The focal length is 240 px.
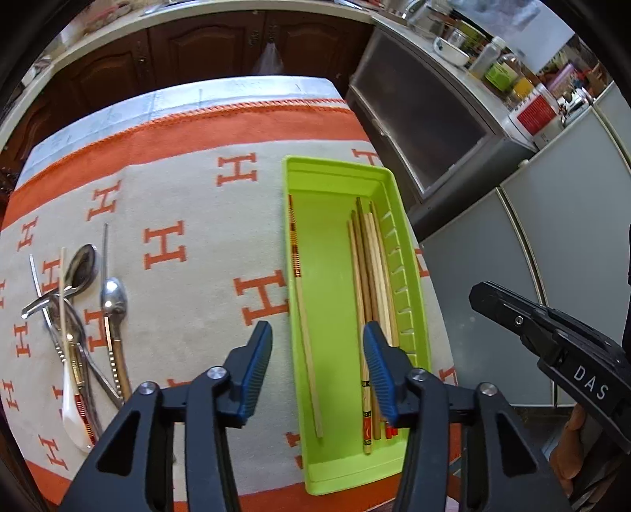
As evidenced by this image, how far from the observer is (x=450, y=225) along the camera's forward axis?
0.575 meters

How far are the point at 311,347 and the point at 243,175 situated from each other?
0.640ft

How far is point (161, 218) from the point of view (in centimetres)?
21.2

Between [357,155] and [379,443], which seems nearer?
[379,443]

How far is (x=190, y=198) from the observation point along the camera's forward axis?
22.6 centimetres

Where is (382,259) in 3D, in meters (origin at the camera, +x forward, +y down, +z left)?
(0.246, -0.008, -0.071)

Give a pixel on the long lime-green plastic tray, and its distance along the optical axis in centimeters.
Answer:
(411,275), 21.1 centimeters

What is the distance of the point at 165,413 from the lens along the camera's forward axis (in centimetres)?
6.1

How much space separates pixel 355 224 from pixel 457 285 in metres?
0.499

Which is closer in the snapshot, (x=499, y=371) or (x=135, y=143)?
(x=135, y=143)

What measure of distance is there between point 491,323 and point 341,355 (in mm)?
523

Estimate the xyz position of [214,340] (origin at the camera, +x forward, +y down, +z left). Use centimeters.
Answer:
(19.2, 6.4, 8.6)

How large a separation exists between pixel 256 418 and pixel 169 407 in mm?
142

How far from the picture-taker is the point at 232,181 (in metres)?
0.244

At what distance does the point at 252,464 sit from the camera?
0.525 ft

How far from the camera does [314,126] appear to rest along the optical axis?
0.302m

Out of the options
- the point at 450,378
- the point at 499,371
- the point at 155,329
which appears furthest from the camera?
the point at 499,371

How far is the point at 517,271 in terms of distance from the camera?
1.309 ft
